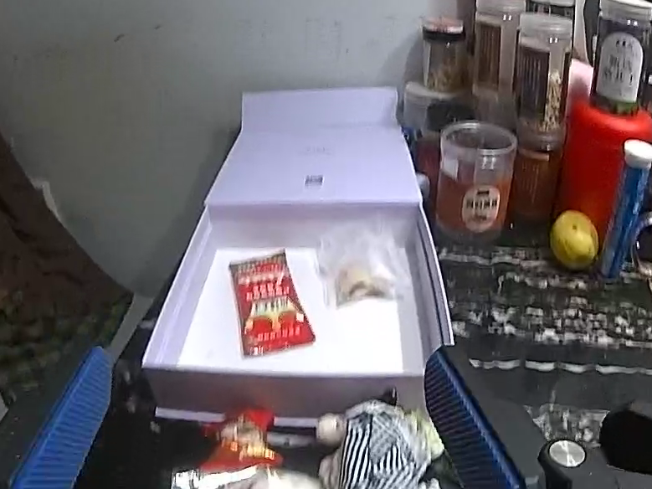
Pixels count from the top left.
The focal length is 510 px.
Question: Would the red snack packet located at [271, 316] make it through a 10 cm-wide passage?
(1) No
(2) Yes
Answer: 2

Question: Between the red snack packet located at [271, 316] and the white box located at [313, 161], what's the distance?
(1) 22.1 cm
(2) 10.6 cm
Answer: 1

